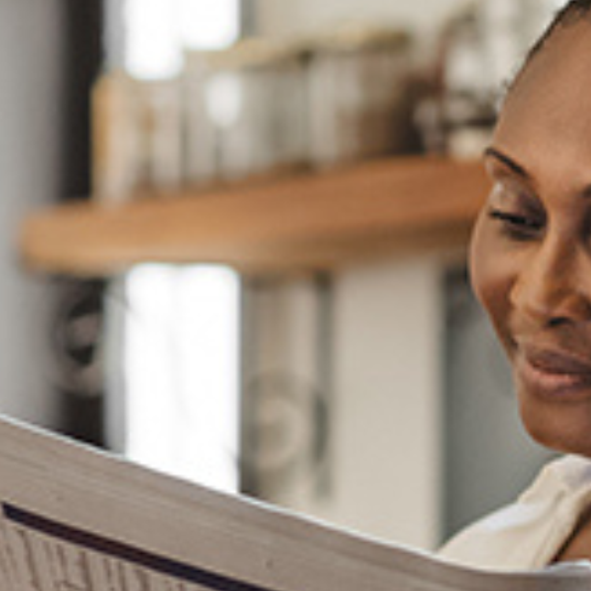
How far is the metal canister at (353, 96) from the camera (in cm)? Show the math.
Opposite edges: (360, 29), (360, 161)
True size ≈ 10.6 cm
Size in the image = 161 - 29 = 132 px
Focal length ≈ 3970 px
Distance = focal length · true size / size in the image = 3970 · 10.6 / 132 = 318.8 cm
